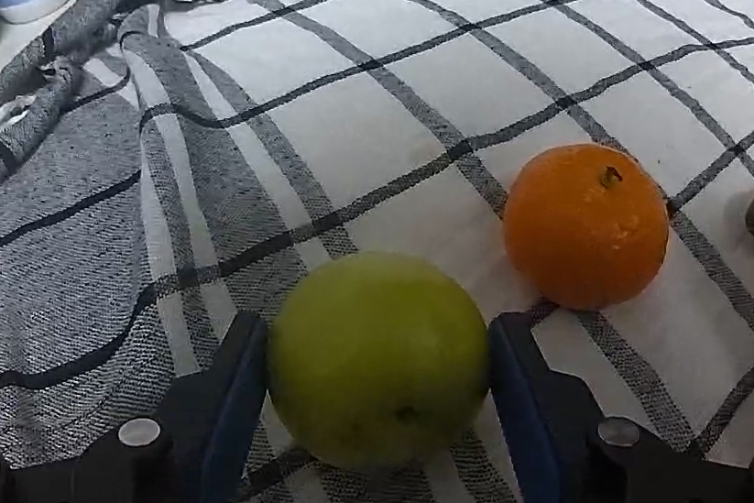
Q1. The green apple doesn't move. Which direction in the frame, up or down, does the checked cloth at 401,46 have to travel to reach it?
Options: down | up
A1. down

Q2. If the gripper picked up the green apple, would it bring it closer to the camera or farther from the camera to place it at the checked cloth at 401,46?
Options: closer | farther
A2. farther

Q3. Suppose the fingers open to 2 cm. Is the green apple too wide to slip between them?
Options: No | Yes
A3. Yes

